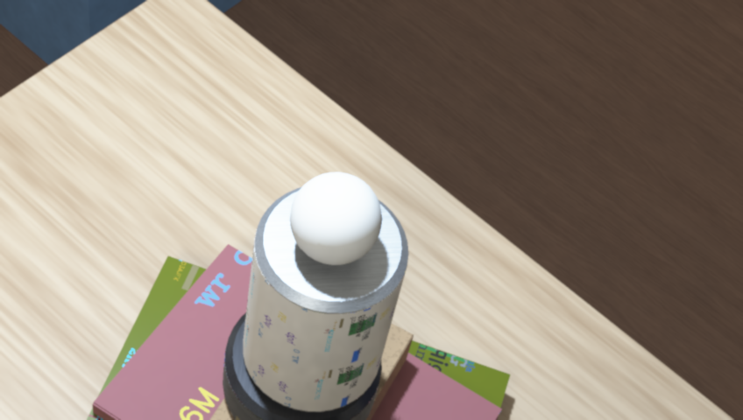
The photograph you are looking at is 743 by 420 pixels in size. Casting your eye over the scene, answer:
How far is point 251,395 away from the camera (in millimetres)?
754

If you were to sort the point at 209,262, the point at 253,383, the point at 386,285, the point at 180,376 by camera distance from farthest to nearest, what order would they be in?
1. the point at 209,262
2. the point at 180,376
3. the point at 253,383
4. the point at 386,285

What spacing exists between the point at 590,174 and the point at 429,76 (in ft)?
0.98

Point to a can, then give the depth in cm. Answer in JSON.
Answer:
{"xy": [319, 314], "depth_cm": 66.7}

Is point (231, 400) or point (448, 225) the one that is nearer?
point (231, 400)

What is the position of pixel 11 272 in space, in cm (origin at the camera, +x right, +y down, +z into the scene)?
(-22.4, 3.9, 89.3)

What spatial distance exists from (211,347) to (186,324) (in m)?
0.02

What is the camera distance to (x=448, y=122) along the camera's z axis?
87.27 inches

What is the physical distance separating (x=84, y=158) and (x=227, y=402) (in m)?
0.24

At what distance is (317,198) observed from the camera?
0.65 metres

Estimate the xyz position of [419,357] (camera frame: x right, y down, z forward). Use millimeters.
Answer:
(29, 89, 869)

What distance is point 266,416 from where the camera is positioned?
29.55 inches

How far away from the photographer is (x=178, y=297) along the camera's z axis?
0.87 m

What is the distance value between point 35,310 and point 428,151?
134.1 cm

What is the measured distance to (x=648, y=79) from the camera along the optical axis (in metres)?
2.32

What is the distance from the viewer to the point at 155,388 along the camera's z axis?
32.33 inches

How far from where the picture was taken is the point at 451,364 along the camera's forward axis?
869mm

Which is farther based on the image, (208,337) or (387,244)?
(208,337)
